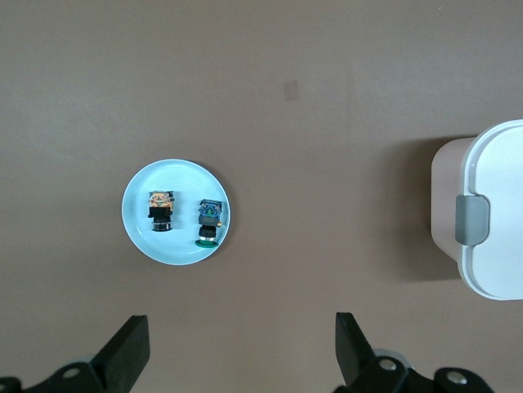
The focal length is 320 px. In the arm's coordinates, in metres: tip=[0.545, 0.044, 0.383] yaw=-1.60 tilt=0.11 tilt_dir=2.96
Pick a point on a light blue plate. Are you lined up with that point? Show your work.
Light blue plate: pixel (193, 184)
Spot straight below the gripper: (261, 192)
Gap right in the image ≈ -0.118 m
Gap up in the image ≈ 0.017 m
Image right, in the arm's axes = (cos(yaw), sin(yaw)) = (cos(-1.60), sin(-1.60)) = (-0.029, -1.000)
Image up, in the arm's axes = (-sin(yaw), cos(yaw)) = (1.000, -0.029)
Move = gap right × image right + gap up × image up = -0.118 × (-0.029, -1.000) + 0.017 × (1.000, -0.029) = (0.020, 0.118) m
Goal = tip + move = (0.545, 0.044) + (0.020, 0.118) = (0.565, 0.162) m
Length of the move = √(0.020² + 0.118²) = 0.120 m
Lined up (within 0.02 m)? 0.120 ≥ 0.02, so no
